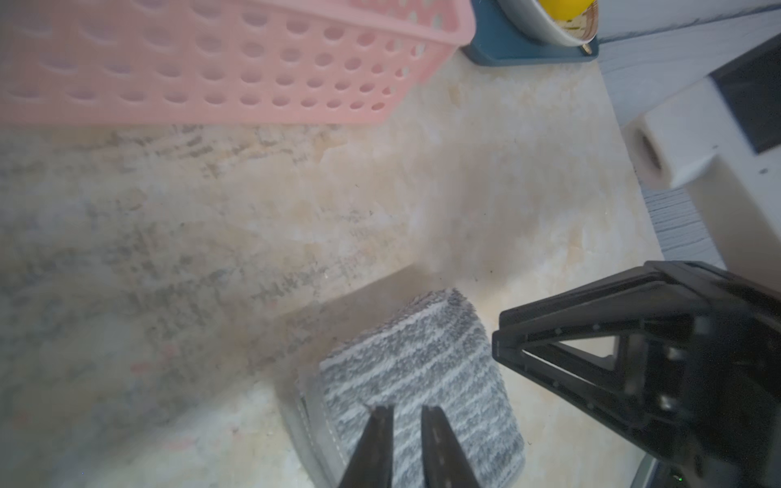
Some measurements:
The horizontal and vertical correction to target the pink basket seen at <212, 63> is 69 millimeters left and 101 millimeters up.
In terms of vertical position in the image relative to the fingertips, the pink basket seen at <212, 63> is further up.
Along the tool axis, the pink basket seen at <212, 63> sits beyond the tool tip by 59 millimeters.
